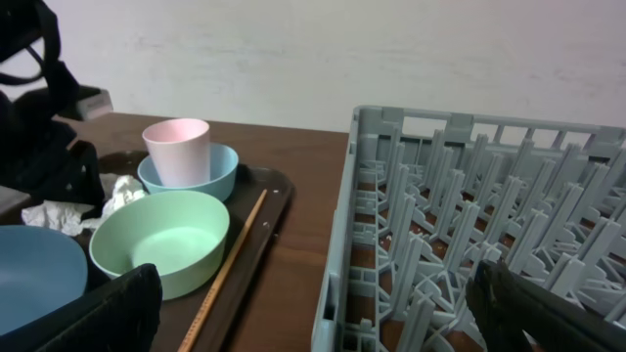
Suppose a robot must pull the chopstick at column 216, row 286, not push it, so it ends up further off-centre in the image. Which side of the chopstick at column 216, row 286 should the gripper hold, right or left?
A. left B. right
A
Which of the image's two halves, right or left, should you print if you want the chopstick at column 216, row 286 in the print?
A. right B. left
B
